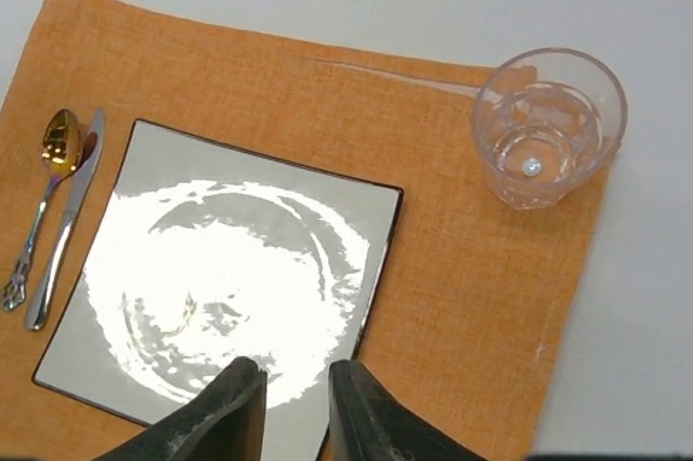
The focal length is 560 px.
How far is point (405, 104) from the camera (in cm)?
42.5
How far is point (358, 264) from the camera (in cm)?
40.4
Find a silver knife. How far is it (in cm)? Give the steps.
Position in the image: (34, 319)
Edges: (32, 329), (103, 115)
Apparent size = sqrt((103 - 32)**2 + (329 - 115)**2) = 225 px
Physical size ~ 18.1 cm
Depth = focal length * physical size / apparent size = 560 * 18.1 / 225 = 45.0 cm
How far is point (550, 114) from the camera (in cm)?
38.1
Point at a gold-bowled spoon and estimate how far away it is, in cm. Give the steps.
Position in the image: (60, 153)
Edges: (18, 305), (71, 112)
Apparent size = sqrt((71 - 18)**2 + (305 - 112)**2) = 200 px
Physical size ~ 15.9 cm
Depth = focal length * physical size / apparent size = 560 * 15.9 / 200 = 44.5 cm
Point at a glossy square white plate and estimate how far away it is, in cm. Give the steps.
Position in the image: (227, 253)
Edges: (95, 241), (358, 339)
Apparent size = sqrt((358 - 95)**2 + (339 - 241)**2) = 281 px
Physical size ~ 21.6 cm
Depth = focal length * physical size / apparent size = 560 * 21.6 / 281 = 43.0 cm
